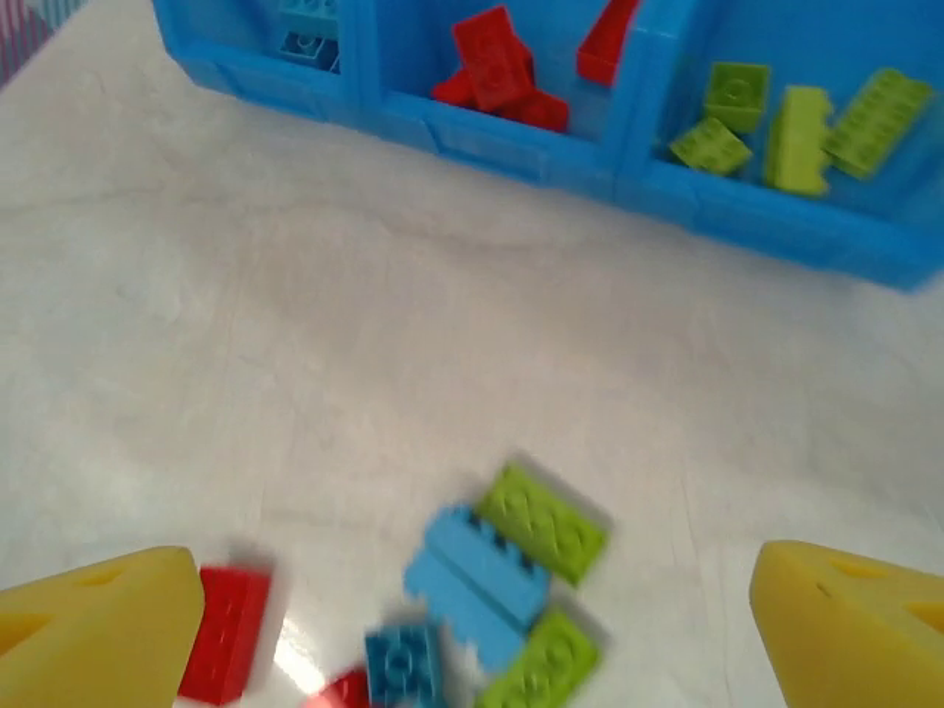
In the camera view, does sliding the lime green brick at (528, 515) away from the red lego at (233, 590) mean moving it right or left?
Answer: right
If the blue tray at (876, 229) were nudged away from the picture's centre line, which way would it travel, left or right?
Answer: right
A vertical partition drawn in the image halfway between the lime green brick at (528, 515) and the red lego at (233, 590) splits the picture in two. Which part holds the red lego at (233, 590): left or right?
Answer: left
